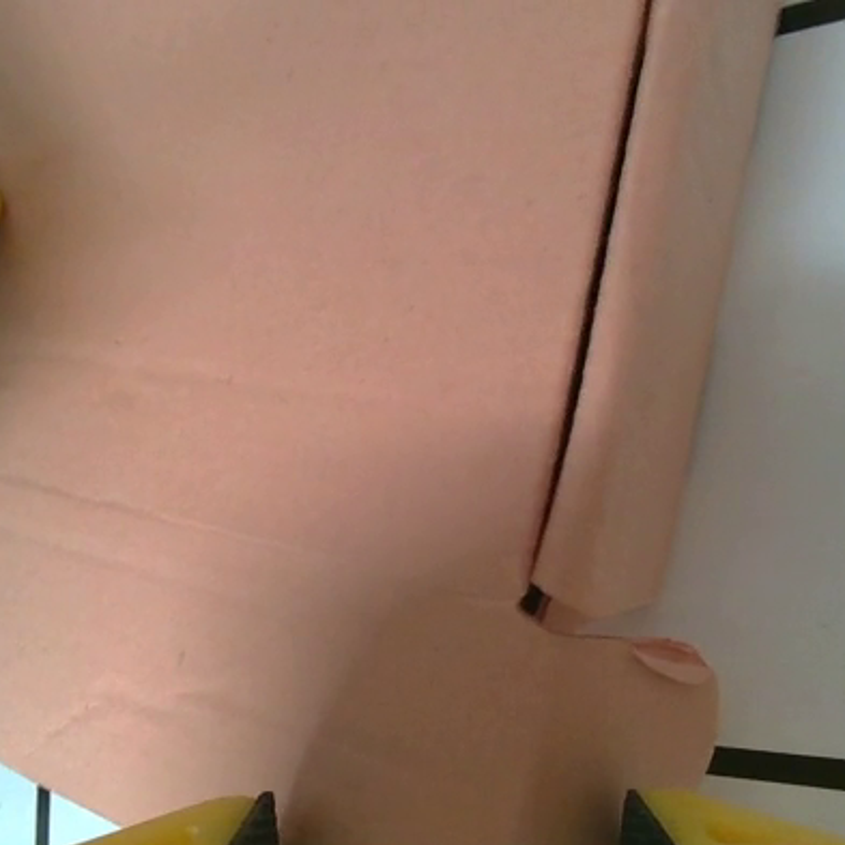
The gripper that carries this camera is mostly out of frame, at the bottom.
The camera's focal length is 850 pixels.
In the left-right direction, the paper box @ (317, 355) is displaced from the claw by 0.6 inches to the left.
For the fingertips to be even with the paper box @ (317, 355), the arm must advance 1.2 inches.
